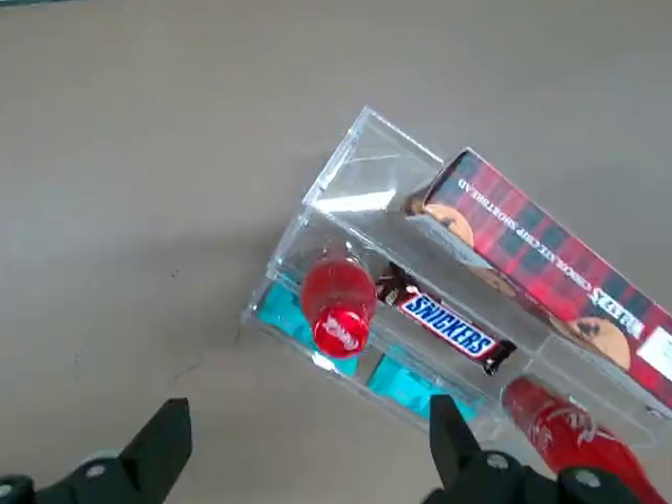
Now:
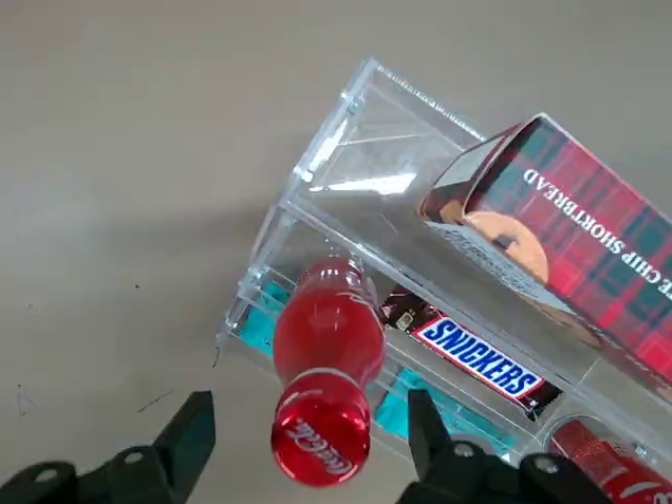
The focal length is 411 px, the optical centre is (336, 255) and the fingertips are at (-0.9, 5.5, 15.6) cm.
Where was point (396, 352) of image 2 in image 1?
[385, 330]
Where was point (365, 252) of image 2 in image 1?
[363, 238]
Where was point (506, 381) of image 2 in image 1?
[469, 344]
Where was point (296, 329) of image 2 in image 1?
[319, 282]
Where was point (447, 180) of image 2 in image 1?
[417, 188]
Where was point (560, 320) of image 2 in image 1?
[493, 281]
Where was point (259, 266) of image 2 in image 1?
[281, 254]
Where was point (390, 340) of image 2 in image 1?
[380, 320]
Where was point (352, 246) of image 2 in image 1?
[355, 233]
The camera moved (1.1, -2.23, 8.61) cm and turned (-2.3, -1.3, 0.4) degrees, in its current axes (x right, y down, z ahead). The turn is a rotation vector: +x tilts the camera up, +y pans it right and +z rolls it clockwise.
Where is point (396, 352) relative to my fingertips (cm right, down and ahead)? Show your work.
In image 1: (385, 330)
Lens distortion: small
With the camera's turn undone = (385, 330) rotated by (2.3, 1.3, -0.4) degrees = (395, 313)
Disparity in y = 313 - 352 = -39 px
Pixels from centre = 313 - 255 = 58 px
Depth = (focal length * move down - pixels from centre * move ahead) / disparity = (411 * (-2.23) - 58 * 8.61) / (-39) = (-916.53 - 499.38) / (-39) = -1415.91 / (-39) = 36.3 cm
Right of the camera = (x - centre x) * depth / focal length = (396 - 336) * 36.3 / 411 = 5.3 cm
Down from the camera = (y - centre y) * depth / focal length = (352 - 255) * 36.3 / 411 = 8.6 cm
Offset = (right, down, depth) - fingertips = (5.3, 8.6, 36.3) - (-0.9, 5.5, 15.6) = (6.2, 3.1, 20.7) cm
Between the fingers? no
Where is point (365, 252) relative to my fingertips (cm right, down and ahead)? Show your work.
In image 1: (363, 238)
Lens distortion: small
With the camera's turn undone = (363, 238) rotated by (2.3, 1.3, -0.4) degrees = (372, 221)
Disparity in y = 221 - 252 = -31 px
Pixels from centre = 221 - 255 = -34 px
Depth = (focal length * move down - pixels from centre * move ahead) / disparity = (411 * (-2.23) - (-34) * 8.61) / (-31) = (-916.53 - (-292.74)) / (-31) = -623.79 / (-31) = 20.1 cm
Right of the camera = (x - centre x) * depth / focal length = (365 - 336) * 20.1 / 411 = 1.4 cm
Down from the camera = (y - centre y) * depth / focal length = (252 - 255) * 20.1 / 411 = -0.1 cm
Offset = (right, down, depth) - fingertips = (1.4, -0.1, 20.1) - (-0.9, 5.5, 15.6) = (2.3, -5.6, 4.5) cm
Between the fingers? no
